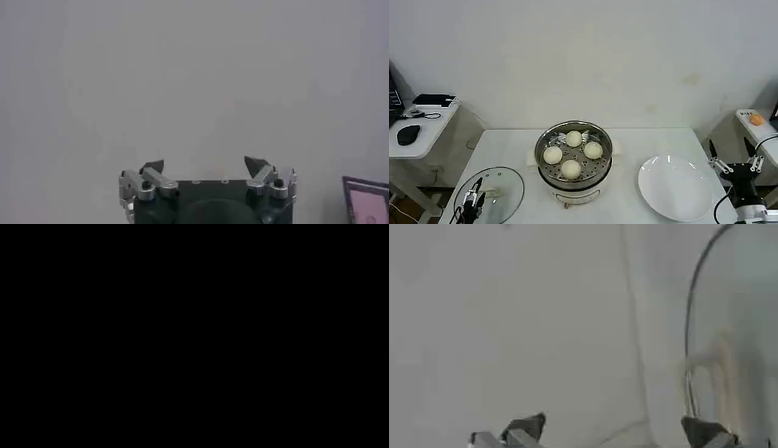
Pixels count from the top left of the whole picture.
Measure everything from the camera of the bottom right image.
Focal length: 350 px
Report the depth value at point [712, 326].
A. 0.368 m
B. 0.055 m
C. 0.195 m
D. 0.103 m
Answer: A
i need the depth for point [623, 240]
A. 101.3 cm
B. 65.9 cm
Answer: B
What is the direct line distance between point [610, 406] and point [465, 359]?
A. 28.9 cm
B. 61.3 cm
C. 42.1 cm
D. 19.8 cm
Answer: A
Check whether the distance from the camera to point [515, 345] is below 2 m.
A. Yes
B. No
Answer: A
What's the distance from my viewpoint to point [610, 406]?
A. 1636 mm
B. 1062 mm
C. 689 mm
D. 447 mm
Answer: C
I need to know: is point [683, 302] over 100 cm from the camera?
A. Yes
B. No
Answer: B
